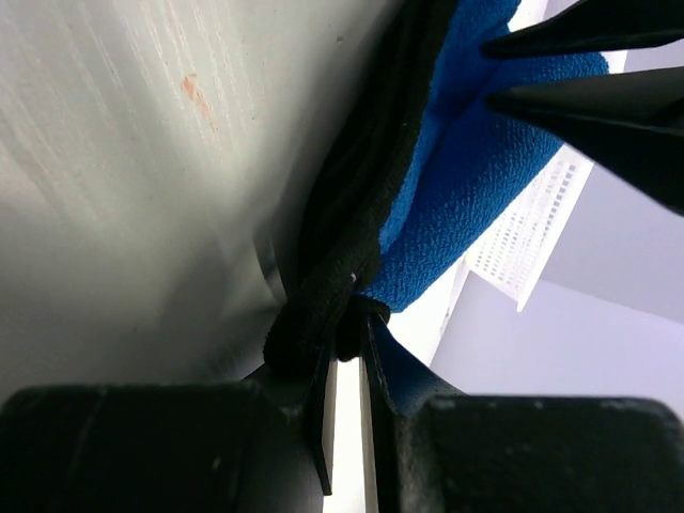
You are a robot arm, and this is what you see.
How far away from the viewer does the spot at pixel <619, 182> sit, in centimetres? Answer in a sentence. The spot at pixel <619, 182> is at a depth of 69.1 cm.
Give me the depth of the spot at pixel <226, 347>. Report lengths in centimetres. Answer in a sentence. The z-distance from the camera to the spot at pixel <226, 347> is 10.6 cm.
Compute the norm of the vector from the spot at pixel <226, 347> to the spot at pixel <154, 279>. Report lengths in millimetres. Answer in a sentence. The actual distance between the spot at pixel <226, 347> and the spot at pixel <154, 279> is close to 36 mm.
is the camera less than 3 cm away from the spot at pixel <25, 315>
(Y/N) N
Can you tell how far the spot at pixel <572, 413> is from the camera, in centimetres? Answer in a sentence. Relative to the camera, the spot at pixel <572, 413> sits at a depth of 3.3 cm.
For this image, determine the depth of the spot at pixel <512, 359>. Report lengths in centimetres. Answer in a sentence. From the viewpoint of this photo, the spot at pixel <512, 359> is 81.3 cm away.
